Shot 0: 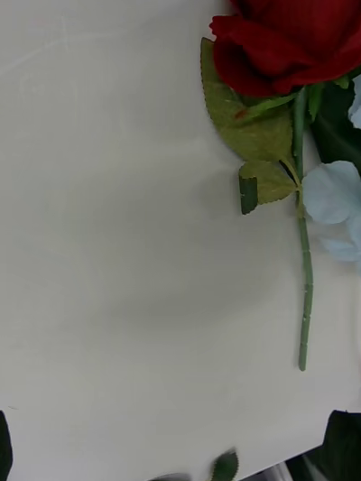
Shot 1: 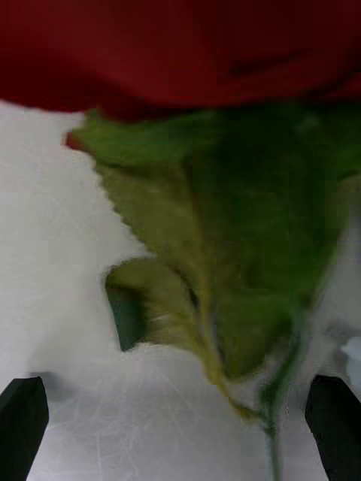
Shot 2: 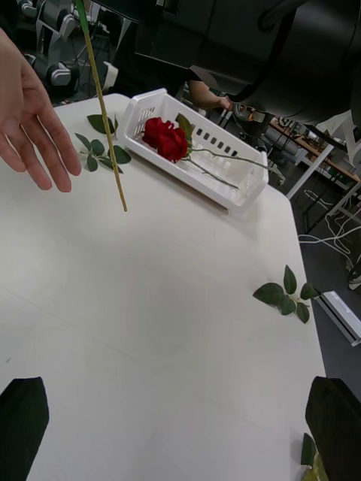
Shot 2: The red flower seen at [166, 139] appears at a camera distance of 0.751 m.
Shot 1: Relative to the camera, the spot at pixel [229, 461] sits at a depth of 0.117 m.
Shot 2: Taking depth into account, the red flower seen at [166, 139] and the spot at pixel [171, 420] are 0.631 m apart.
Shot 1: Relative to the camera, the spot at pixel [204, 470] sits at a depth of 0.120 m.
